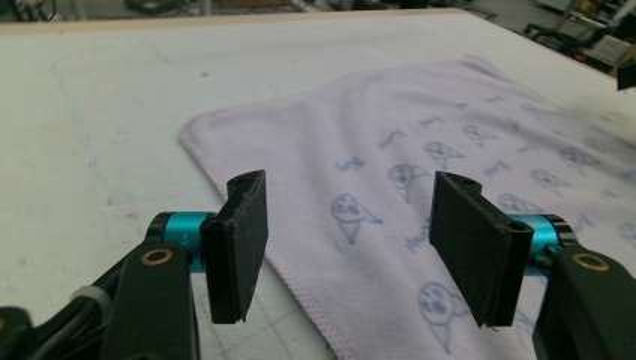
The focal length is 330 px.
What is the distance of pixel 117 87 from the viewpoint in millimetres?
222

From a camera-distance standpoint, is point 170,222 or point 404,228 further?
point 404,228

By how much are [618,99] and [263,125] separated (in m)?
0.45

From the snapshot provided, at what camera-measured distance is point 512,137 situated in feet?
0.90

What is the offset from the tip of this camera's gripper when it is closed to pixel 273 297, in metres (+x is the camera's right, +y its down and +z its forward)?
(-0.028, 0.042, 0.023)

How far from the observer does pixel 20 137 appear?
0.17m

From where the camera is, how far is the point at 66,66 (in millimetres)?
229

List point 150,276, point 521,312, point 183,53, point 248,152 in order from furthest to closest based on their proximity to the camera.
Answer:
point 183,53 → point 248,152 → point 521,312 → point 150,276

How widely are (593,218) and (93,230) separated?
0.29m

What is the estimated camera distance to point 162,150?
0.611 ft

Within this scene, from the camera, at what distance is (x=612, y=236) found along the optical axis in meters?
0.20

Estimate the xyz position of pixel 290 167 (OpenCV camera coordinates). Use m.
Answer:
(-0.017, -0.008, 0.197)

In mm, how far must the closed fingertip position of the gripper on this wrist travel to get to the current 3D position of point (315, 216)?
61

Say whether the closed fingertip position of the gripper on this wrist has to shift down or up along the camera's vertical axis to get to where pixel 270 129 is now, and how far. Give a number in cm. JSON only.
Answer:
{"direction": "up", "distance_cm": 4.1}

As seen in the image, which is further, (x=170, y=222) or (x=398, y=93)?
(x=398, y=93)

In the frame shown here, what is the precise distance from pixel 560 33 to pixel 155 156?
11.845ft

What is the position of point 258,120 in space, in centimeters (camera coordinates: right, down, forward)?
(-4.1, -4.1, 22.4)

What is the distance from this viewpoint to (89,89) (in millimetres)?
215

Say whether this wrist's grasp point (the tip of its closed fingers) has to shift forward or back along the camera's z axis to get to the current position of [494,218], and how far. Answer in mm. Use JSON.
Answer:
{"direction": "back", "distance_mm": 39}

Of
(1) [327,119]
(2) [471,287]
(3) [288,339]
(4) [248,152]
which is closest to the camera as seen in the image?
(2) [471,287]

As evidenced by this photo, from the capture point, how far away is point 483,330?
14.4 cm

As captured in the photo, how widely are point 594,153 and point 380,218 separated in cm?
23.7

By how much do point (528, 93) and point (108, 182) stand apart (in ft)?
1.30

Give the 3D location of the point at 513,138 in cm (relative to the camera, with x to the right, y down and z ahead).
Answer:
(16.5, -3.5, 27.3)

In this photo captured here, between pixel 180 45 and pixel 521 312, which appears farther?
pixel 180 45

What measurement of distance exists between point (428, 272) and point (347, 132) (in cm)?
11.3

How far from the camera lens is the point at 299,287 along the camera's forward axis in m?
0.14
